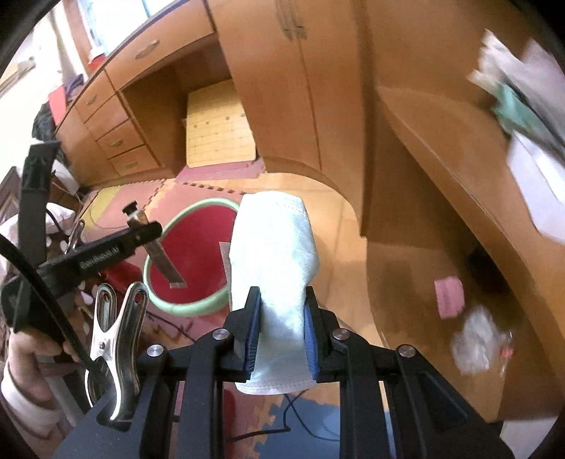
**Tell me the distance from the camera to the point at <454, 173>. Reply in plain English.**
Close to 9.7 centimetres.

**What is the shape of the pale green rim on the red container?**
The pale green rim is rounded.

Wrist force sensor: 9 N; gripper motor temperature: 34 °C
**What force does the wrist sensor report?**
9 N

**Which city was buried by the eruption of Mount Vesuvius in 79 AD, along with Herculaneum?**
Pompeii

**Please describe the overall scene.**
The view shows an indoor area with wooden cabinetry, seen through a wide-angle lens. A pale, soft item hangs at the tips of the dark gripper fingers, and a red container with a green rim stands behind it. Papers and other items lie on a wooden surface to the right, while a person's hand is visible at the left.

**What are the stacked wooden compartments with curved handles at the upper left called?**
Drawers

**distance camera the spot @ <274, 254>
Reply in plain English.**
Approximately 12.0 centimetres.

